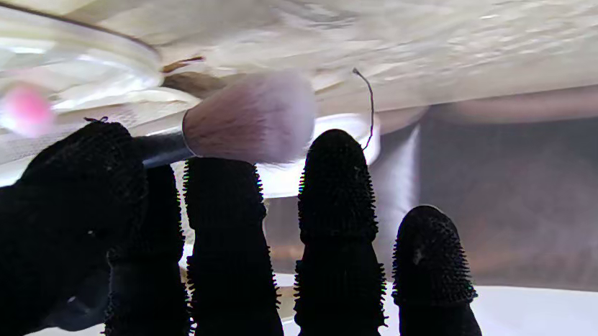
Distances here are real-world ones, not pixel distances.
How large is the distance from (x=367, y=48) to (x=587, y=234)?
0.382 meters

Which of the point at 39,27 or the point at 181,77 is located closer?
the point at 39,27

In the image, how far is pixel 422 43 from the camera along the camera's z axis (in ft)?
0.682

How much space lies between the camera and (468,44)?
0.226 meters

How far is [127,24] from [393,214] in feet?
1.429

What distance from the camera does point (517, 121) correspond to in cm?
48.3

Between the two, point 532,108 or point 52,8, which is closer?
point 52,8

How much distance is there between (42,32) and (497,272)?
0.492 metres

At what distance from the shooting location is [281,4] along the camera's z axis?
5.63 inches

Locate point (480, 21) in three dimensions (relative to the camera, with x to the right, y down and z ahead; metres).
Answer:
(0.079, -0.064, 0.189)

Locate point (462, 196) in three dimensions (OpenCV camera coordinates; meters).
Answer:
(0.195, 0.036, 0.494)

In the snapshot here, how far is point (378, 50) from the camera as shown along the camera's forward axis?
0.212 metres

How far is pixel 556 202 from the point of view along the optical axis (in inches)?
18.00

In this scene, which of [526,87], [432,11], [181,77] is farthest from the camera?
[526,87]

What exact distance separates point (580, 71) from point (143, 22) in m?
0.358

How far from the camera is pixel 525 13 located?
18.4 cm

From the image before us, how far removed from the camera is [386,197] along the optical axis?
0.528 metres
